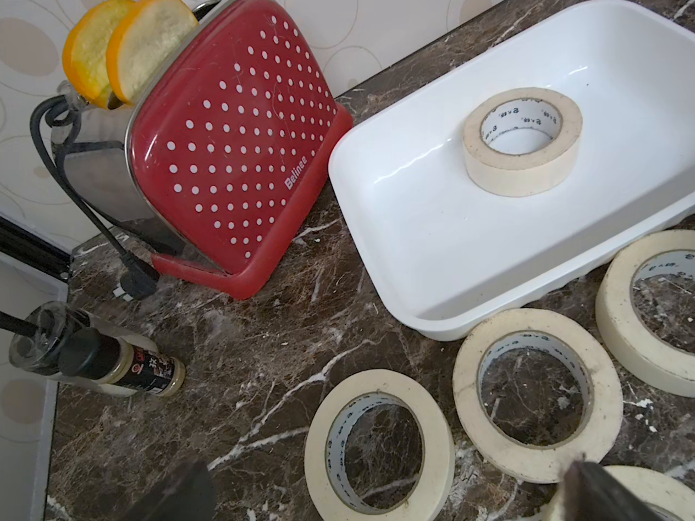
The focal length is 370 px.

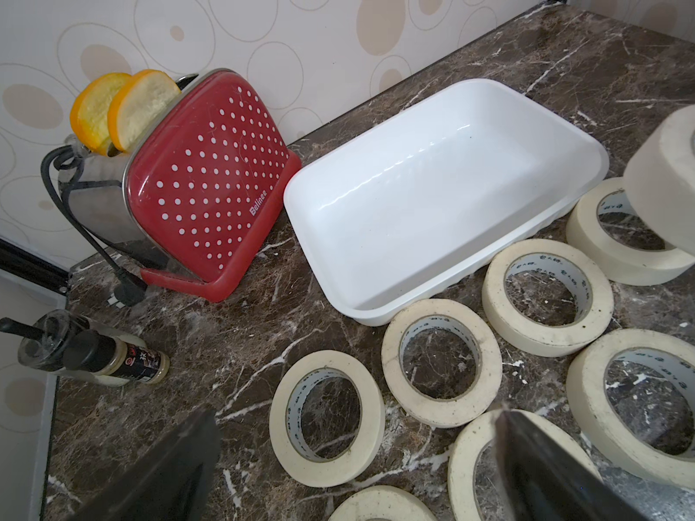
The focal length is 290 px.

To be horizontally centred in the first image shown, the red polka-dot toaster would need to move right.
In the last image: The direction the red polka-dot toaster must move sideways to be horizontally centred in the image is right.
